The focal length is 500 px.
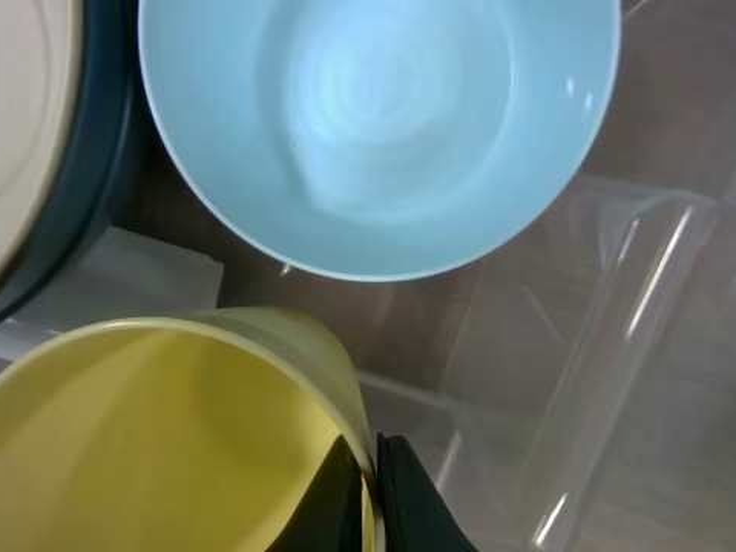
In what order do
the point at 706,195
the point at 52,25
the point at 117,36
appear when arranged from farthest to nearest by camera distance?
the point at 706,195
the point at 52,25
the point at 117,36

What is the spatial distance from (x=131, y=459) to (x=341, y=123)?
12.0 centimetres

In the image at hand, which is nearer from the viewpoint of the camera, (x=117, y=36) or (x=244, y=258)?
(x=117, y=36)

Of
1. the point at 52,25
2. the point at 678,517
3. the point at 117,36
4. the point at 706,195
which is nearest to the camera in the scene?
the point at 117,36

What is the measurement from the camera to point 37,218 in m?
0.124

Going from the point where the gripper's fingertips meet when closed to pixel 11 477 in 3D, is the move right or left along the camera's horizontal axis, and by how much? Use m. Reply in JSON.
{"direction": "left", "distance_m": 0.077}

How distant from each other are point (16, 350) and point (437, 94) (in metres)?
0.206

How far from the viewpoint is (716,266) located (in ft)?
0.646

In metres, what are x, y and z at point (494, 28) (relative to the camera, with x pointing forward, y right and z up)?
(0.162, 0.042, 0.082)

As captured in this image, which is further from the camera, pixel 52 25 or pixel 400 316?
pixel 400 316

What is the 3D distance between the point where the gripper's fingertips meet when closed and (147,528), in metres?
0.073

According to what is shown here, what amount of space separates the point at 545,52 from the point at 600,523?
19.9 cm

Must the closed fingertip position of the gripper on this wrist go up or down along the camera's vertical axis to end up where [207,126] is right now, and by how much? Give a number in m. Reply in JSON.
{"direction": "up", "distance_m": 0.078}

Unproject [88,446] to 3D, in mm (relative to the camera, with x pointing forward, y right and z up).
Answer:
(121, -67, -41)

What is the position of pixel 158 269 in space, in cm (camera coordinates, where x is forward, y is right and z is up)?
(20.7, -8.6, 0.3)

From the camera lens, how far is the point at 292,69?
169 millimetres

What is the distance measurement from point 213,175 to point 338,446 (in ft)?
0.288

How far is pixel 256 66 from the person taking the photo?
0.164m

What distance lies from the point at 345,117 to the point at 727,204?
0.154m

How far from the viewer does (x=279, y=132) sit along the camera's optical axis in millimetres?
170

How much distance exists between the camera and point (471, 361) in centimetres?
21.0

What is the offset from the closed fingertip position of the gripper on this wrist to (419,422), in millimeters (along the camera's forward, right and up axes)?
(121, 20, -29)

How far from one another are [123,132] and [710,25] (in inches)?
8.22

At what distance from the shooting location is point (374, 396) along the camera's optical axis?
215 millimetres

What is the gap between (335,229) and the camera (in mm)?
163

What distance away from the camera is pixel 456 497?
0.221 metres

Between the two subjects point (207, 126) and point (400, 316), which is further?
point (400, 316)
